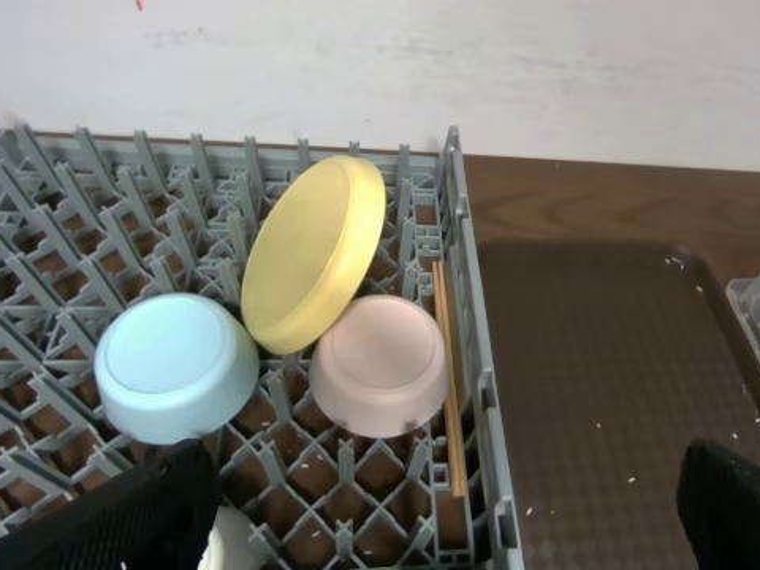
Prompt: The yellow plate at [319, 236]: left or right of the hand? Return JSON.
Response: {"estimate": "left"}

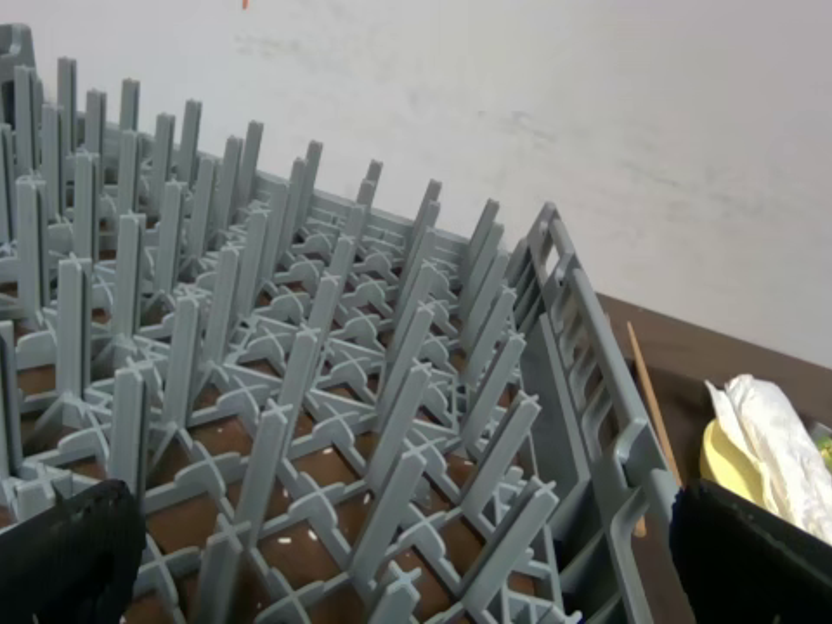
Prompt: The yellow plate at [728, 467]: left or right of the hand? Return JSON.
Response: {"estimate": "right"}

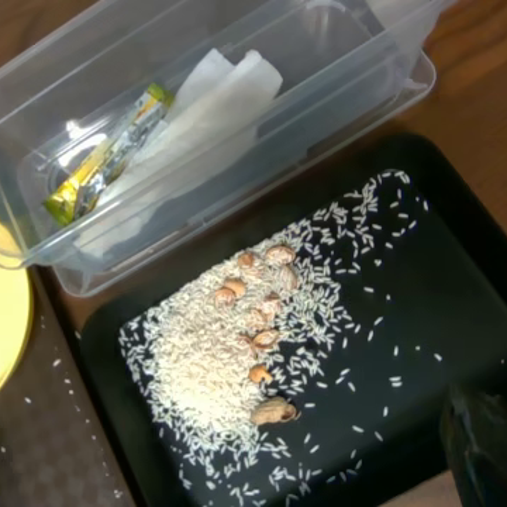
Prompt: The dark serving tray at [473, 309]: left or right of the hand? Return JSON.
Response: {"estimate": "right"}

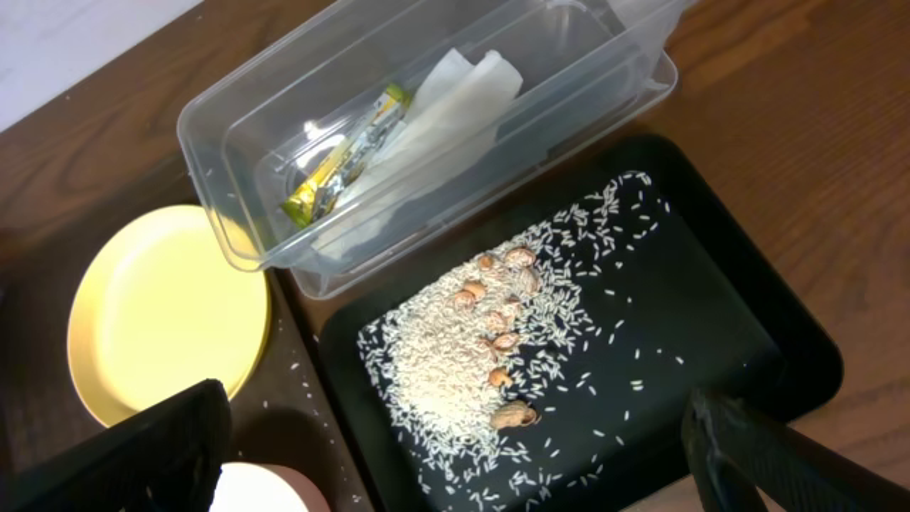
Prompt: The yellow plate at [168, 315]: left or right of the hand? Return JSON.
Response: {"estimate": "left"}

